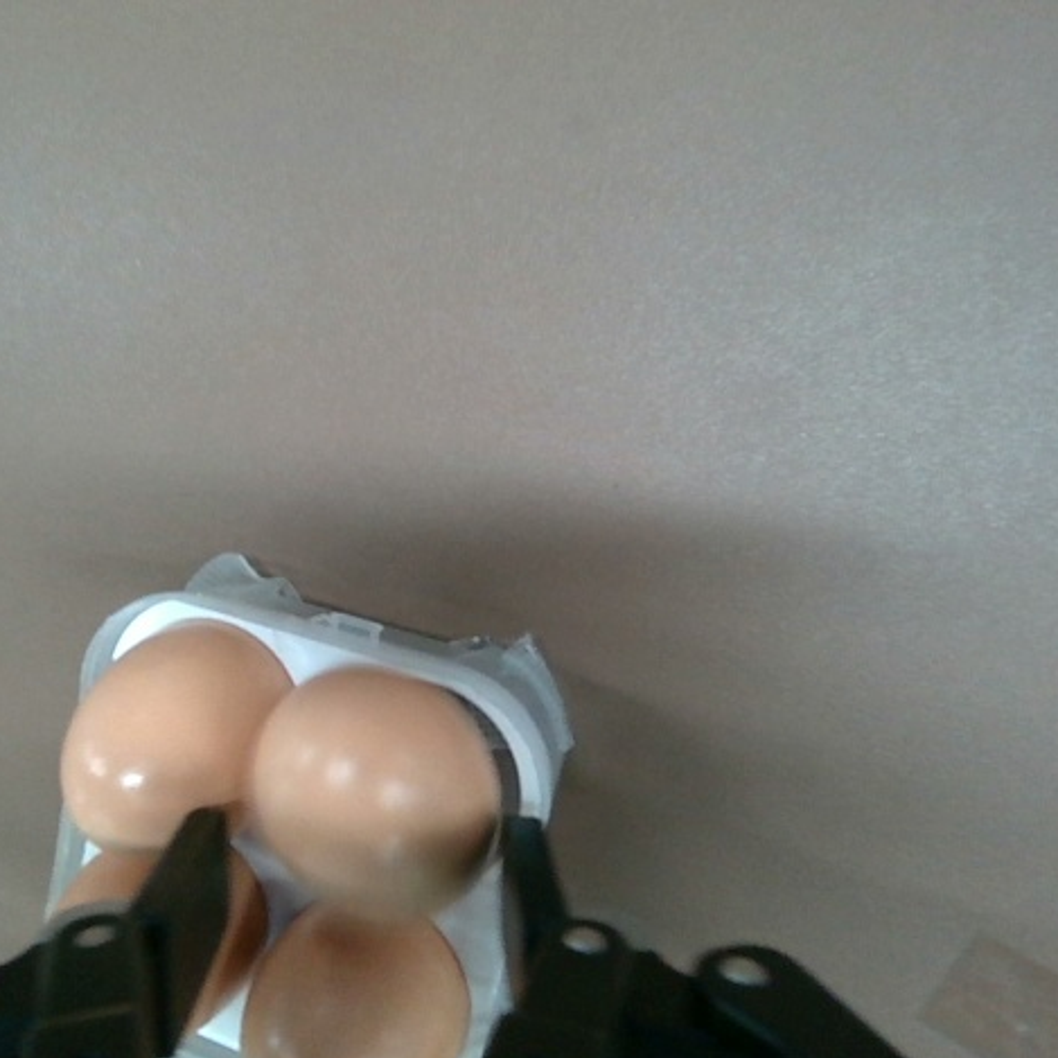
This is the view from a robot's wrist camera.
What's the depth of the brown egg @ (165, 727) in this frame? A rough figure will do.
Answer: 16 centimetres or so.
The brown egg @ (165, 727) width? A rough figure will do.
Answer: 3 centimetres or so.
